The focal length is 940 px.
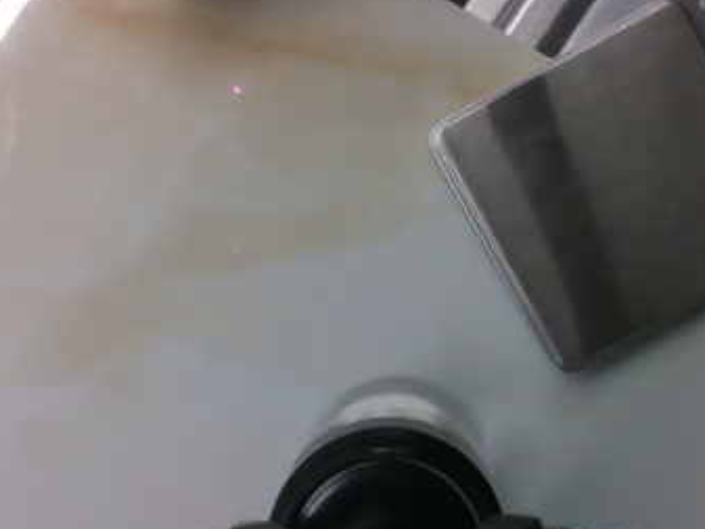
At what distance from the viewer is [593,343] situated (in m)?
0.337

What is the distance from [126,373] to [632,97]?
0.213 m

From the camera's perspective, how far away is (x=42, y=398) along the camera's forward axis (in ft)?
1.195

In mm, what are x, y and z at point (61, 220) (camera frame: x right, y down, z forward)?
(-110, -17, 364)

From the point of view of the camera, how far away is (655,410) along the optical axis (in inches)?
13.72

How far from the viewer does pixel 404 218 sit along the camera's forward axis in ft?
1.166

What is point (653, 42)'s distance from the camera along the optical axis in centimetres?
33.5

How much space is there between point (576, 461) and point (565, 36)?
16.0 cm

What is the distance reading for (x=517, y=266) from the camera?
33.9 cm

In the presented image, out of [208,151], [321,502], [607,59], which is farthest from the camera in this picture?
[208,151]

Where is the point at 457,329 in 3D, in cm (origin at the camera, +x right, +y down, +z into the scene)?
(3.9, 2.4, 35.4)

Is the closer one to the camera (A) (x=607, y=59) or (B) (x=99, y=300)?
(A) (x=607, y=59)

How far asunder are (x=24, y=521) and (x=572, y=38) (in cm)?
27.6

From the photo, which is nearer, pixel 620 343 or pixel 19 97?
pixel 620 343

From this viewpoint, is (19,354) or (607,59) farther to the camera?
(19,354)

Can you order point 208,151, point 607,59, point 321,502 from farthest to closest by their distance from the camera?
point 208,151 > point 607,59 > point 321,502

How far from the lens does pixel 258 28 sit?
1.179 feet

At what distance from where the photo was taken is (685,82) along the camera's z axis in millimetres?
335

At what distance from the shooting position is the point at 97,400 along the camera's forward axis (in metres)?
0.363

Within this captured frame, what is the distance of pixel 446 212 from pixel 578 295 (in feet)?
0.191

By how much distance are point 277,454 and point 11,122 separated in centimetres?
16.1

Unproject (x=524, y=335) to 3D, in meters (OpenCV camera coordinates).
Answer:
(0.065, 0.027, 0.352)

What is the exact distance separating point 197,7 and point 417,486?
0.216m
